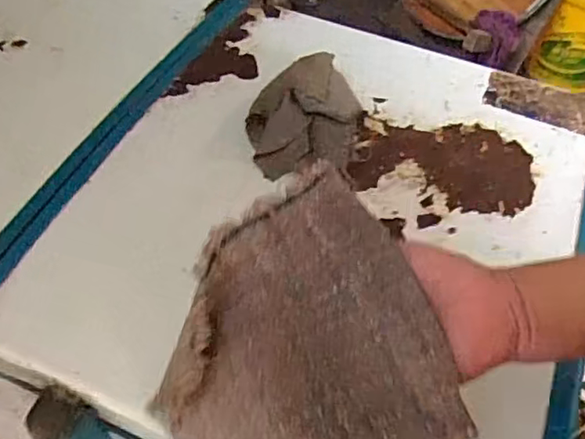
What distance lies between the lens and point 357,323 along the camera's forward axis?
0.351 meters

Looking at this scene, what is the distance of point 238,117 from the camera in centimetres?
66.0

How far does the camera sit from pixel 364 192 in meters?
0.603

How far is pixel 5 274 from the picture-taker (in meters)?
0.553

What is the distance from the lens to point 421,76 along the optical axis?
741 mm

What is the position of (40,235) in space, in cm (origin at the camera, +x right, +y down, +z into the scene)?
(-24.3, 1.5, 58.2)

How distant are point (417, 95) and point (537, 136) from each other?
0.470 ft

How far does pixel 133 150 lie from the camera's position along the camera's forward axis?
63.1 centimetres

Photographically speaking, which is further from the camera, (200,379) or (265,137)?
(265,137)

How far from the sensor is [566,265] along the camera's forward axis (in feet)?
1.244

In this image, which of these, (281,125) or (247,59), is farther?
(247,59)

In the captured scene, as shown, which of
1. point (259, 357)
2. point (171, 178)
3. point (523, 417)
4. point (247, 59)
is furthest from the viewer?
point (247, 59)

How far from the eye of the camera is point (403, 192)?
1.984ft

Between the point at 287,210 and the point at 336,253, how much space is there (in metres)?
0.044

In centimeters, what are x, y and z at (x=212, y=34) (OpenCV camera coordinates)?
(-10.0, -23.1, 75.6)

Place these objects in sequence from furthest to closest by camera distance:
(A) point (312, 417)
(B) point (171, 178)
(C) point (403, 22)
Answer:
(C) point (403, 22), (B) point (171, 178), (A) point (312, 417)

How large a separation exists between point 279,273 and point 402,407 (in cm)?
11.4

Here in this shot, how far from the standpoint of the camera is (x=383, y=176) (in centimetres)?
61.7

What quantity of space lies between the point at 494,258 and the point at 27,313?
423mm

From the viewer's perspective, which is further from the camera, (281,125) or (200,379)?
(281,125)

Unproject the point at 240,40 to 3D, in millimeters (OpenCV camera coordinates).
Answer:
(-66, -225, 759)

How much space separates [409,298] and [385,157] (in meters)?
0.302

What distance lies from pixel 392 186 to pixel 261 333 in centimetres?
29.3
